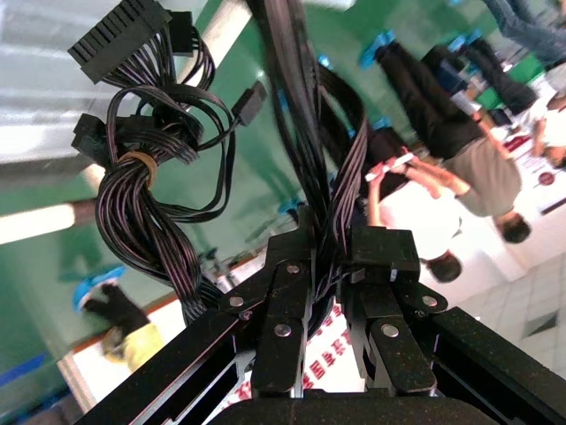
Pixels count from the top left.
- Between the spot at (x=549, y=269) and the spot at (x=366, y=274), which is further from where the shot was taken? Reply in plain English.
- In terms of distance to the camera, between the spot at (x=366, y=274) and the spot at (x=549, y=269) the larger belongs to the spot at (x=549, y=269).
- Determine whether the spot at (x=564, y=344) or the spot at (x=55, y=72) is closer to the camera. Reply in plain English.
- Between the spot at (x=55, y=72) and the spot at (x=564, y=344), the nearer to the camera turns out to be the spot at (x=55, y=72).
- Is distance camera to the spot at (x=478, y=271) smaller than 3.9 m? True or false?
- false
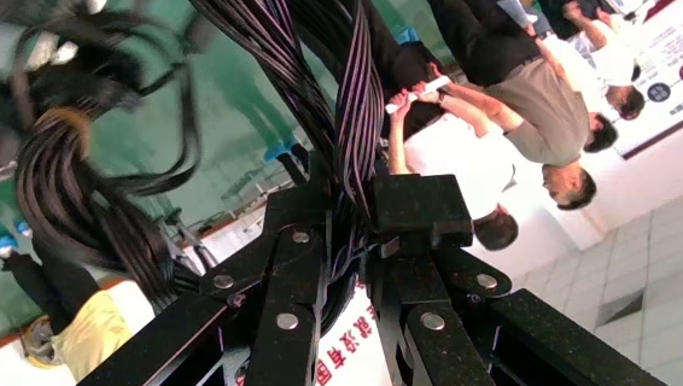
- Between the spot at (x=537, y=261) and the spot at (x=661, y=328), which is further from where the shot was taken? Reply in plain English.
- In terms of distance to the camera, between the spot at (x=661, y=328) and the spot at (x=537, y=261) the larger belongs to the spot at (x=537, y=261).
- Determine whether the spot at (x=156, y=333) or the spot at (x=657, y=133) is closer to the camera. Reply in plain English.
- Between the spot at (x=657, y=133) and the spot at (x=156, y=333), the nearer to the camera turns out to be the spot at (x=156, y=333).
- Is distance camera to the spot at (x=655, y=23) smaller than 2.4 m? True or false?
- false
